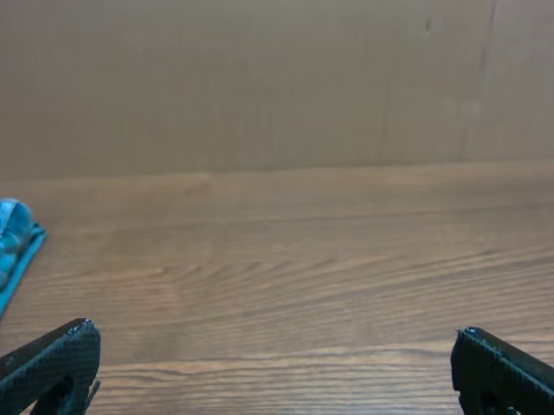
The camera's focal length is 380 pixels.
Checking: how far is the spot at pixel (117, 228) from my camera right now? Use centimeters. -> 46.7 cm
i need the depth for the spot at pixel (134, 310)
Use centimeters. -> 34.4 cm
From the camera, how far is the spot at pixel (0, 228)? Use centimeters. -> 36.6 cm
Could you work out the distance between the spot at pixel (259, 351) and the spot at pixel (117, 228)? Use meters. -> 0.263 m
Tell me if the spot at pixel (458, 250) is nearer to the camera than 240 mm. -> no
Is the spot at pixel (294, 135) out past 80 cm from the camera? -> no
